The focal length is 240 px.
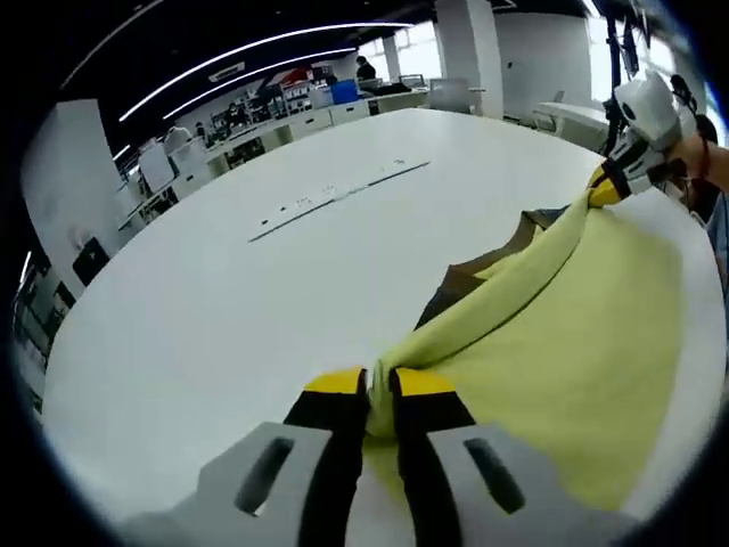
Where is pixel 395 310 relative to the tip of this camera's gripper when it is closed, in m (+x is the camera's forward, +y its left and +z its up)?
(0.044, -0.017, 0.020)

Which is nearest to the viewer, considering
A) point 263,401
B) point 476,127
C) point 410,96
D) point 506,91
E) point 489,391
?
point 489,391

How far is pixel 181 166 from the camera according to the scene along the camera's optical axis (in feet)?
4.68

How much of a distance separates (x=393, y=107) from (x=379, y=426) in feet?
11.43

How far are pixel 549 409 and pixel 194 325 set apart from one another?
299mm

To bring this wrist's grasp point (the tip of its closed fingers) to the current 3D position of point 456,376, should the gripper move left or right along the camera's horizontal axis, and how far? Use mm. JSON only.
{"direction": "right", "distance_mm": 47}

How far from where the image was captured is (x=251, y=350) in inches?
6.35

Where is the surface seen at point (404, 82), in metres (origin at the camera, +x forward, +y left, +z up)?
(3.458, -0.541, 3.395)

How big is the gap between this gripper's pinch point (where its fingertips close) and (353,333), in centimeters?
3.9

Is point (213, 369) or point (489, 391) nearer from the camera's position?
point (489, 391)

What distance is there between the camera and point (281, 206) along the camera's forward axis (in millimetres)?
329

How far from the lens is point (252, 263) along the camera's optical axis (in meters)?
0.24

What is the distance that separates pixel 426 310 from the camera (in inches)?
6.19

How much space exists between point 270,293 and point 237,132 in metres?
5.68

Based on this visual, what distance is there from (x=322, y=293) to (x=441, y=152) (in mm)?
340

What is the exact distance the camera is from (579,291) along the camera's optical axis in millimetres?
134

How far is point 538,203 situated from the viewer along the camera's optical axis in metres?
0.23

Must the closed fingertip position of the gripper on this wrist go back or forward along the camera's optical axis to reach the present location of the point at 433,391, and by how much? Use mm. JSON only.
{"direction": "back", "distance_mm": 38}

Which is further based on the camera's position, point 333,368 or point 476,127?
point 476,127

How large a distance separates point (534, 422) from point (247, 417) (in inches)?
6.89

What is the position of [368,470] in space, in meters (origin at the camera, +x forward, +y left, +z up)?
(0.093, 0.004, -0.107)

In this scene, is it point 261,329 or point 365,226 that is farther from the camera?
point 365,226

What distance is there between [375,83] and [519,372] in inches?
160.80

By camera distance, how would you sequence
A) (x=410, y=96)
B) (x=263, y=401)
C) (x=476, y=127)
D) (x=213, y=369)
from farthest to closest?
(x=410, y=96) → (x=476, y=127) → (x=213, y=369) → (x=263, y=401)

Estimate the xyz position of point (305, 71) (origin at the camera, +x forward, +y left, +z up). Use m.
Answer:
(4.435, 1.779, 4.995)

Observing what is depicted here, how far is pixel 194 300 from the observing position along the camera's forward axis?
21.6cm

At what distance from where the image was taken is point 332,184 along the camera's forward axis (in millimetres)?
352
